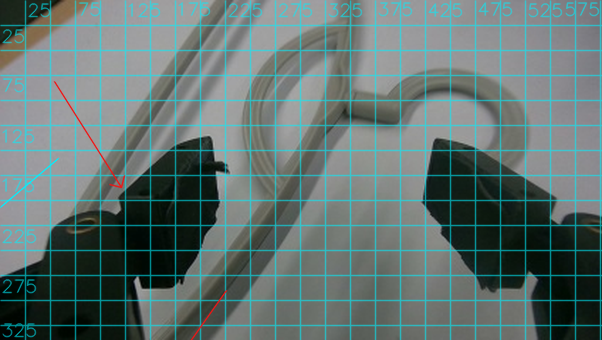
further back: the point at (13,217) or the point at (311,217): The point at (13,217)
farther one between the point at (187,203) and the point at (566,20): The point at (566,20)
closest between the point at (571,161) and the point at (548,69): The point at (571,161)
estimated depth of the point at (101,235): 67mm
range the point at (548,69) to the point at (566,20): 43mm
